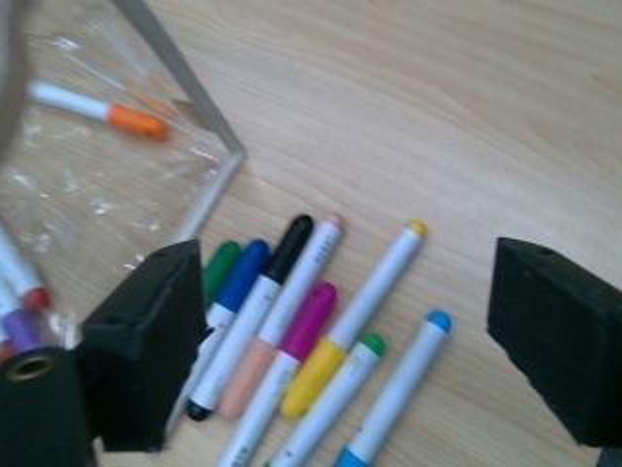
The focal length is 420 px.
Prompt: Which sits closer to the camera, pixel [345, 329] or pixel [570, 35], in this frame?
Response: Pixel [345, 329].

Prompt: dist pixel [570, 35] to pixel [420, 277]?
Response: 213 mm.

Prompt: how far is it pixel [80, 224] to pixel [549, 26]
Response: 369 mm.

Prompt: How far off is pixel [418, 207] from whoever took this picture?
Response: 274 mm.

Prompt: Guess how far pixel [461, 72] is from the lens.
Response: 304 mm.

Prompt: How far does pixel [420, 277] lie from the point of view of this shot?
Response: 258 mm.

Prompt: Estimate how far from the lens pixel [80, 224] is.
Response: 298 mm.

